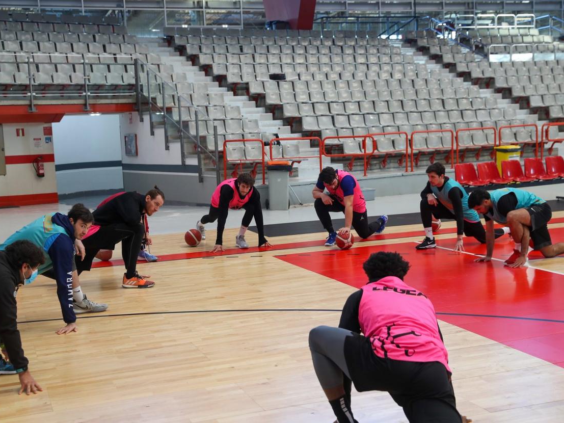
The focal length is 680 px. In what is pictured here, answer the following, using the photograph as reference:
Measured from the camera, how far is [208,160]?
1302 cm

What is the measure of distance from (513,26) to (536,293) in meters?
18.5

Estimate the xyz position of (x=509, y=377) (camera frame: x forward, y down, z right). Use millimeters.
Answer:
(3952, 960, 1314)

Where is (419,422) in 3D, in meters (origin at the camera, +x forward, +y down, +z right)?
(2.73, 0.84, 0.55)

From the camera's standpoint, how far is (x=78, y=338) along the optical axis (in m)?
4.99

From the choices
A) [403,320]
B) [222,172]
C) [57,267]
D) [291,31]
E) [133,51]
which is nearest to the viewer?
[403,320]

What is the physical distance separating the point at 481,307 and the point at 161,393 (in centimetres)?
284

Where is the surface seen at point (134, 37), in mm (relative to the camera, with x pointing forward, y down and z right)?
(16971, -4341, -3685)

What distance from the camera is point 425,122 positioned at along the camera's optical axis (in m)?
15.9

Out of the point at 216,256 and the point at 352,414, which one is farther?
the point at 216,256

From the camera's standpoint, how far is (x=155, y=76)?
45.1 feet

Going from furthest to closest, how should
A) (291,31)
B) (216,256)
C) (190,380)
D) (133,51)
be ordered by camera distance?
(291,31) > (133,51) > (216,256) > (190,380)

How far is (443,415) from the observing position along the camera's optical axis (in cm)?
270

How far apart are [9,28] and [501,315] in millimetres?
13845

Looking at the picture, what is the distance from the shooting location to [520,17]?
74.8 ft

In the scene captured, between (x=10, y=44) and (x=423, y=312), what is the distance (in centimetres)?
1363

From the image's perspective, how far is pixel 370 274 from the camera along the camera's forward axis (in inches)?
124

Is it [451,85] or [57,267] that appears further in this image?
[451,85]

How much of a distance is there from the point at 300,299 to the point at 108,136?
13258mm

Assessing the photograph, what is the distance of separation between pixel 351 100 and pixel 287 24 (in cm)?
459

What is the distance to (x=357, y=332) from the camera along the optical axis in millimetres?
3125

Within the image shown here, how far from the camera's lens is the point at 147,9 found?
18768 mm

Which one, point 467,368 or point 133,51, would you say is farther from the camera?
point 133,51
